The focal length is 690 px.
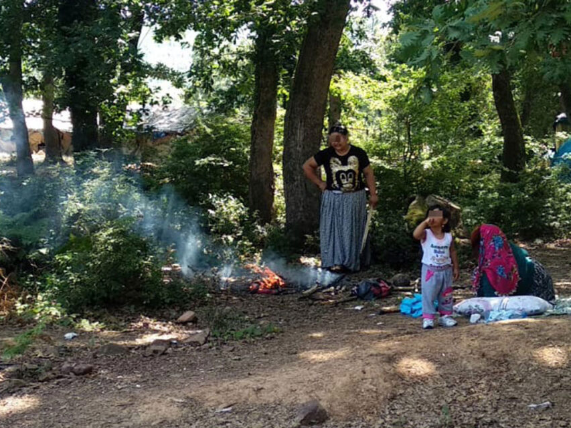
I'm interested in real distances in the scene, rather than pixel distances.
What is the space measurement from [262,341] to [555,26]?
3.79m

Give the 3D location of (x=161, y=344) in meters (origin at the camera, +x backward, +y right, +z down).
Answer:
(-6.05, -1.09, 1.15)

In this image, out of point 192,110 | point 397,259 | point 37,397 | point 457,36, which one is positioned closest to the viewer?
point 457,36

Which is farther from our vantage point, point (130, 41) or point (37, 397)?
point (130, 41)

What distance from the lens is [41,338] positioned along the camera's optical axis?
6152mm

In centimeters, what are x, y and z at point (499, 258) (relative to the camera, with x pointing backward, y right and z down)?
(-626, 193, 40)

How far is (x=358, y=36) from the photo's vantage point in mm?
16079

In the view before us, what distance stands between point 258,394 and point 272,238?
6444 mm

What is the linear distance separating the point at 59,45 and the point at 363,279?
5.55m

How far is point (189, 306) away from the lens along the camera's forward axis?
795 centimetres

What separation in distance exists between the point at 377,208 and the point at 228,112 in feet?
17.8

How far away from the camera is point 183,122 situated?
24.4 meters

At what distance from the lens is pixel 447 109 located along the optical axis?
12.8 metres

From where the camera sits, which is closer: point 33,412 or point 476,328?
point 33,412

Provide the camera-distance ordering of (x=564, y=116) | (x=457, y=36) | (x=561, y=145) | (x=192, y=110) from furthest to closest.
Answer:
(x=192, y=110) → (x=564, y=116) → (x=561, y=145) → (x=457, y=36)

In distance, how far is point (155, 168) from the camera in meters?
14.7

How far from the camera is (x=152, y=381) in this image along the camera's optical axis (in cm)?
504

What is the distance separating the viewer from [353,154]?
7.73 m

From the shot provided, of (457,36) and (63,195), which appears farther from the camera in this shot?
(63,195)

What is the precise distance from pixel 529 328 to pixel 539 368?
2.28 ft

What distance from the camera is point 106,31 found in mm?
9867

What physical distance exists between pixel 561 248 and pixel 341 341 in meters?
6.79

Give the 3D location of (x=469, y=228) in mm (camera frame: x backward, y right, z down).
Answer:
(-11443, 3046, 238)
